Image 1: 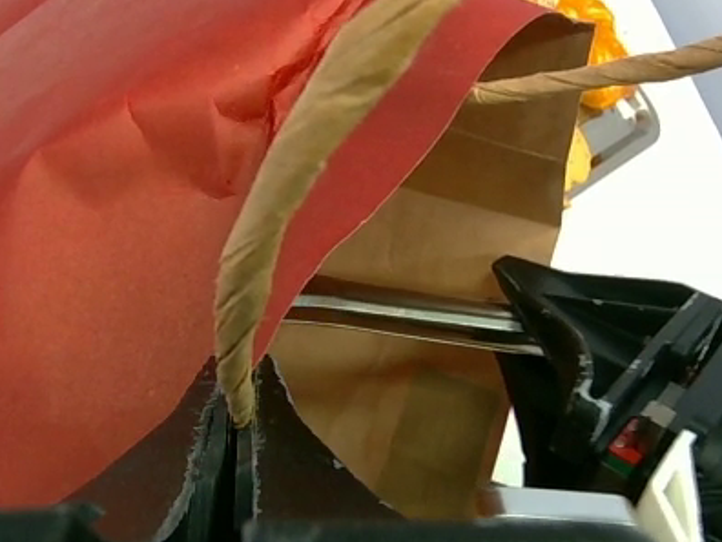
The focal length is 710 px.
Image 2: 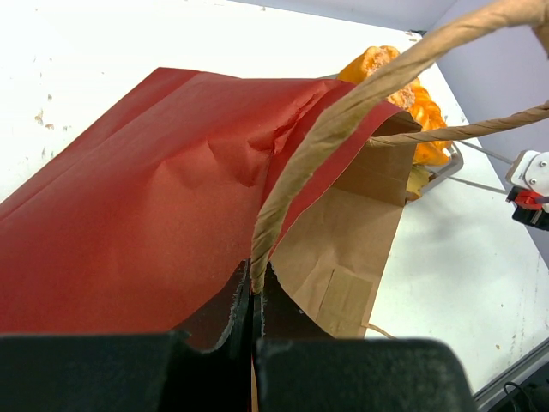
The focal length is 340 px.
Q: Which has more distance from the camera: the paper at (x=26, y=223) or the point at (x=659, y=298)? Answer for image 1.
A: point at (x=659, y=298)
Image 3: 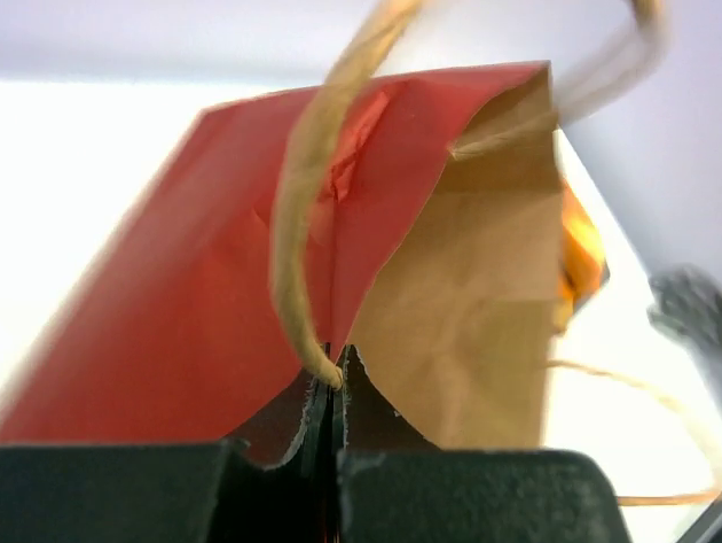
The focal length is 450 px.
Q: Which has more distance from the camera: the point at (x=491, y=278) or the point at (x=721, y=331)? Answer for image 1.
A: point at (x=491, y=278)
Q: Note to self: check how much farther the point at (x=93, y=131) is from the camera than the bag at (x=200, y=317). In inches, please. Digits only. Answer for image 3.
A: 11.3
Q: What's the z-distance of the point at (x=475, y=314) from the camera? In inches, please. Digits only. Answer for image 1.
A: 11.3
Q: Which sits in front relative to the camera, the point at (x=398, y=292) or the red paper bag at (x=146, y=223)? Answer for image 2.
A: red paper bag at (x=146, y=223)
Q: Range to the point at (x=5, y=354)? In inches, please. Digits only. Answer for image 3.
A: 13.6
